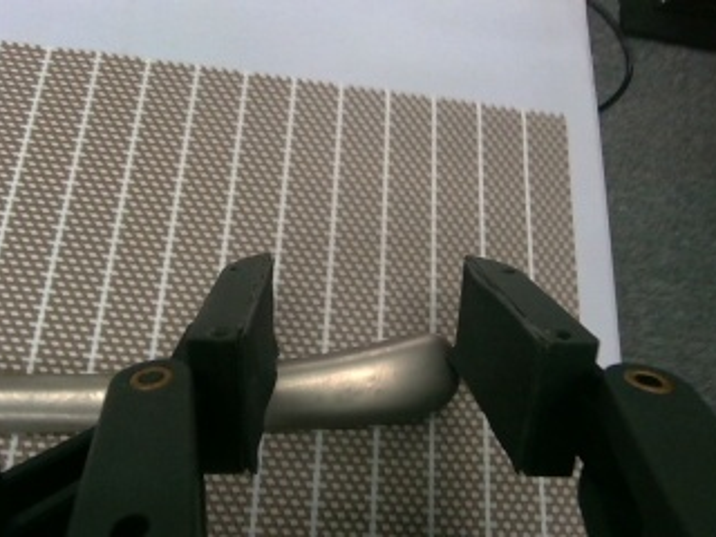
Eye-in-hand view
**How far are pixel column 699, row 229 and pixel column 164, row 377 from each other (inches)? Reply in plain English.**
The vector from pixel column 699, row 229 to pixel column 164, row 377 has a length of 45.1 inches.

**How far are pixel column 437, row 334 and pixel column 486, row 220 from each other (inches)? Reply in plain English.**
The vector from pixel column 437, row 334 to pixel column 486, row 220 has a length of 1.3 inches.

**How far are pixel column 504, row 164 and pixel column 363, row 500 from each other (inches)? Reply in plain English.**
The vector from pixel column 504, row 164 to pixel column 363, row 500 has a length of 3.6 inches.

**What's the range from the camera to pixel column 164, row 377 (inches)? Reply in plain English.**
Pixel column 164, row 377 sits 2.6 inches from the camera.

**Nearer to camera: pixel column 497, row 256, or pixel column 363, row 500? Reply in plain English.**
Depth-wise, of pixel column 497, row 256 and pixel column 363, row 500, the nearer is pixel column 363, row 500.

